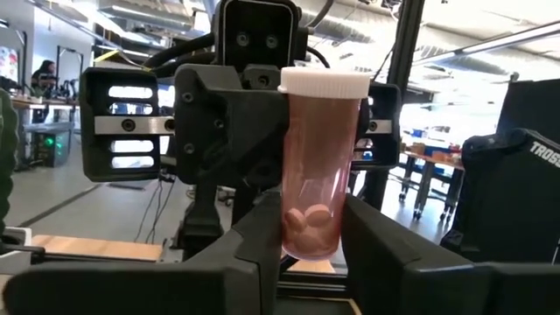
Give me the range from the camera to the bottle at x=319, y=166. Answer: 0.09 metres or so.
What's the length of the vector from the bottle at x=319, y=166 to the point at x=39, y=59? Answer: About 5.57 metres apart.
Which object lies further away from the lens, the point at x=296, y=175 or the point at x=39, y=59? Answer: My answer is the point at x=39, y=59.
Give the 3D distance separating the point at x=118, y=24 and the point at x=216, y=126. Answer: The distance is about 5.73 metres.
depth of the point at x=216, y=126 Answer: Close to 0.15 metres.
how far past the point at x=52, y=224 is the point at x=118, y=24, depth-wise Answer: Looks like 2.35 metres.
